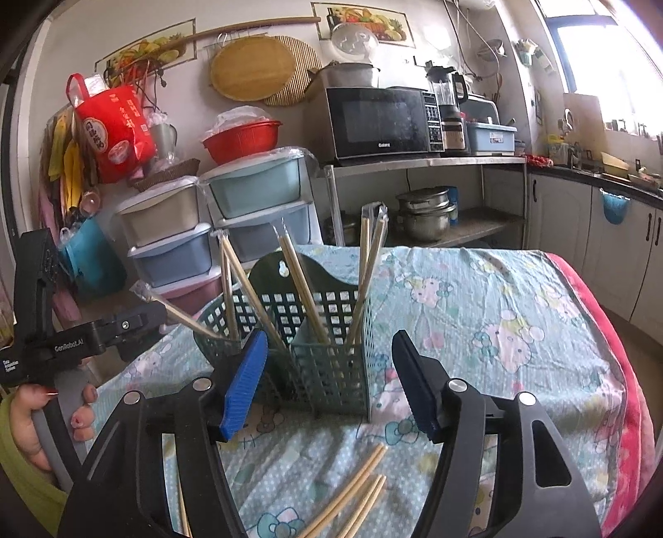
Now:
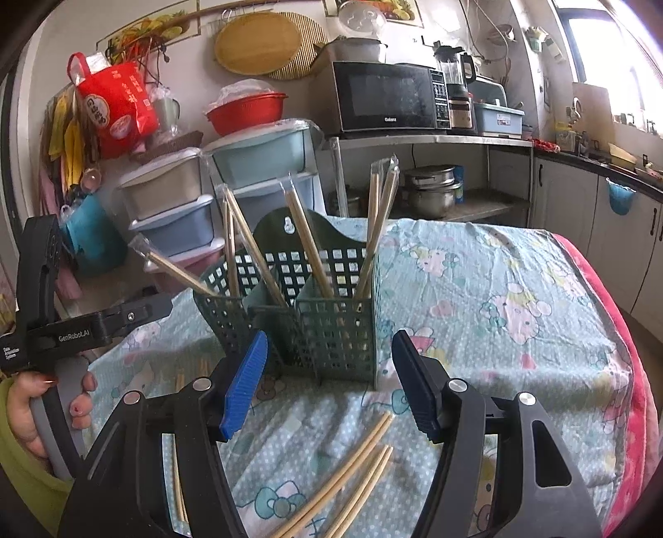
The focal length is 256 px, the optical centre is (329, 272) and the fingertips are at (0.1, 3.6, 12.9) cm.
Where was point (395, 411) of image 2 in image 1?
[388, 442]
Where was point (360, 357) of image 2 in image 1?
[354, 394]
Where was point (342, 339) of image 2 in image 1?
[336, 378]
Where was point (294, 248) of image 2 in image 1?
[289, 290]
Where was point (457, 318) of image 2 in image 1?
[449, 349]
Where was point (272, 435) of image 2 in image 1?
[272, 465]
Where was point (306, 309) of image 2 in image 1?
[301, 352]
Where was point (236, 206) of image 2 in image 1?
[232, 251]
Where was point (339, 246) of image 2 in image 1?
[332, 288]
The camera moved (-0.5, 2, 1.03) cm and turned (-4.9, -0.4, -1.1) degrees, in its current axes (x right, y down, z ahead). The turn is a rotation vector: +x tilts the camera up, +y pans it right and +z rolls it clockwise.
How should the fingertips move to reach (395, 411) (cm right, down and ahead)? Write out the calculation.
Match in image 1: (388, 442)
Lens distortion: too large to triangulate
Estimated depth ≈ 20.0 cm
Right of the camera ≈ 5.9 cm
Down from the camera ≈ 12.6 cm
From the fingertips = (right, down, depth) − fingertips = (5.9, 12.6, 20.0) − (0.1, 3.6, 12.9) = (5.8, 9.0, 7.1) cm
Would closing now pinch that exact spot? no
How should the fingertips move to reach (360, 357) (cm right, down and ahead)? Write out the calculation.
Match in image 1: (354, 394)
Lens distortion: too large to triangulate
Estimated depth ≈ 21.5 cm
Right of the camera ≈ 2.8 cm
Down from the camera ≈ 7.6 cm
From the fingertips = (right, down, depth) − fingertips = (2.8, 7.6, 21.5) − (0.1, 3.6, 12.9) = (2.7, 4.0, 8.6) cm
Would closing now pinch that exact spot? no
